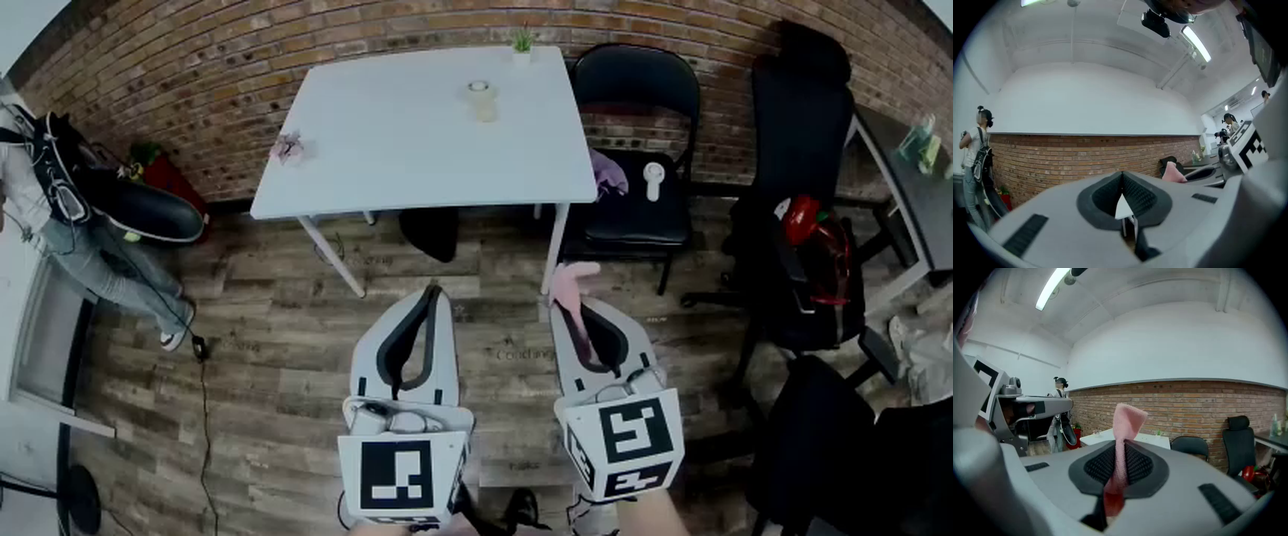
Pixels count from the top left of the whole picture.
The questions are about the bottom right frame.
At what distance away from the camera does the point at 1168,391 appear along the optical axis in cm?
88.8

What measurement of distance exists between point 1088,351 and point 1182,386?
2000 mm

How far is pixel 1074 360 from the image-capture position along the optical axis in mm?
1923

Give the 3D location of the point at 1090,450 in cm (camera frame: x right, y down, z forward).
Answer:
(-3.1, 5.3, 7.1)

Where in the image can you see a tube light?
(1052, 286)

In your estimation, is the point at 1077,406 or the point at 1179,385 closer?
the point at 1179,385

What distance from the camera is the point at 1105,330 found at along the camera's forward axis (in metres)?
1.425

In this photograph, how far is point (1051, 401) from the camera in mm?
100

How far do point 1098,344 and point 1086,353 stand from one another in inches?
14.74

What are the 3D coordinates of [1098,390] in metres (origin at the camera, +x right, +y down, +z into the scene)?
(-0.424, -0.175, 1.468)

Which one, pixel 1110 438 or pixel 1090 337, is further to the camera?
pixel 1090 337

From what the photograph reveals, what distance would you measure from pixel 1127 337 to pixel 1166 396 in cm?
111.6

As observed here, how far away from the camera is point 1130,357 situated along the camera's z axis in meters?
1.044

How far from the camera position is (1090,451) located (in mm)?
66

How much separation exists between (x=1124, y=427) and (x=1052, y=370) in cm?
272.5

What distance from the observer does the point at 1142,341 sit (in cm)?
97.4

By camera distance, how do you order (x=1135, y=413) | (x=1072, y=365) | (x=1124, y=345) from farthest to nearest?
(x=1072, y=365)
(x=1124, y=345)
(x=1135, y=413)

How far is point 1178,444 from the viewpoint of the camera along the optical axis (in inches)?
26.70
